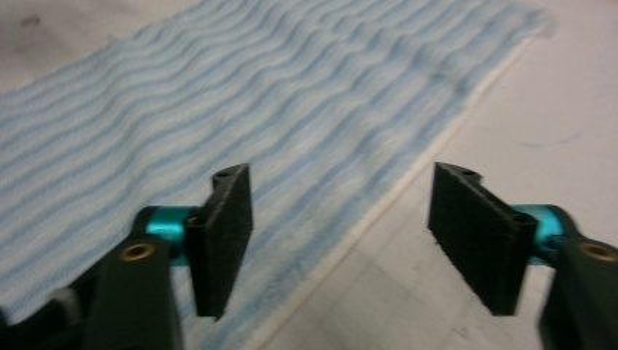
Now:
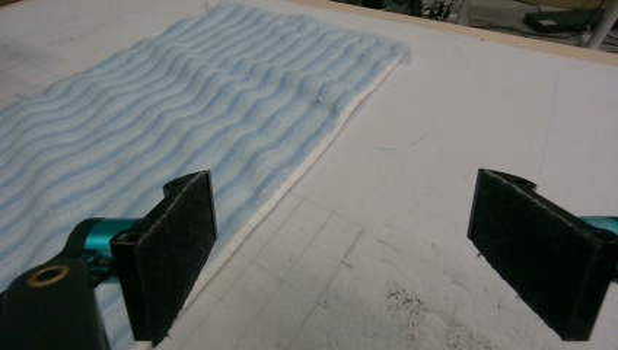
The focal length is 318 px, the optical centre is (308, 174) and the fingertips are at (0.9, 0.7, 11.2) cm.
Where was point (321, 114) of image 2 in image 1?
[444, 92]
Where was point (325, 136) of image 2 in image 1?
[452, 119]
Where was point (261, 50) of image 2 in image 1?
[367, 6]
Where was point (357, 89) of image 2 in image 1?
[489, 65]
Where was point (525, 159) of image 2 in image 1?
out of view
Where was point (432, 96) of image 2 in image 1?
[586, 83]
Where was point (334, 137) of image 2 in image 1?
[463, 123]
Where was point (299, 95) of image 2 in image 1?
[416, 65]
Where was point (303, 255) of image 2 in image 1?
[433, 265]
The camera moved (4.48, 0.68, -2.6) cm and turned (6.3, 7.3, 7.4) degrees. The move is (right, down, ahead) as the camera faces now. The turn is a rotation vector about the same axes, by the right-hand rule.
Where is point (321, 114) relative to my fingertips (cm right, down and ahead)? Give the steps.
Same point in image 1: (444, 92)
Lens distortion: small
Corrected for the turn = (444, 92) rotated by (-6.3, -7.3, -7.4) degrees = (387, 118)
Shift in x = 387 - 321 = 66 px
Pixels from centre = 387 - 308 = 79 px
Depth = (focal length × move right - pixels from centre × move ahead) / shift = (318 × 4.48 - 79 × (-2.6)) / 66 = (1424.64 - (-205.4)) / 66 = 1630.04 / 66 = 24.7 cm
Right of the camera = (x - centre x) × depth / focal length = (321 - 308) × 24.7 / 318 = 1.0 cm
Down from the camera = (y - centre y) × depth / focal length = (114 - 174) × 24.7 / 318 = -4.7 cm
From the fingertips = (right, down, depth) - fingertips = (1.0, -4.7, 24.7) - (0.9, 0.7, 11.2) = (0.1, -5.4, 13.5) cm
Between the fingers? no
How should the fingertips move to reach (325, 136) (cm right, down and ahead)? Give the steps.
Same point in image 1: (452, 119)
Lens distortion: small
Corrected for the turn = (452, 119) rotated by (-6.3, -7.3, -7.4) degrees = (398, 142)
Shift in x = 398 - 325 = 73 px
Pixels from centre = 398 - 308 = 90 px
Depth = (focal length × move right - pixels from centre × move ahead) / shift = (318 × 4.48 - 90 × (-2.6)) / 73 = (1424.64 - (-234)) / 73 = 1658.64 / 73 = 22.7 cm
Right of the camera = (x - centre x) × depth / focal length = (325 - 308) × 22.7 / 318 = 1.2 cm
Down from the camera = (y - centre y) × depth / focal length = (136 - 174) × 22.7 / 318 = -2.7 cm
From the fingertips = (right, down, depth) - fingertips = (1.2, -2.7, 22.7) - (0.9, 0.7, 11.2) = (0.3, -3.4, 11.5) cm
Between the fingers? no
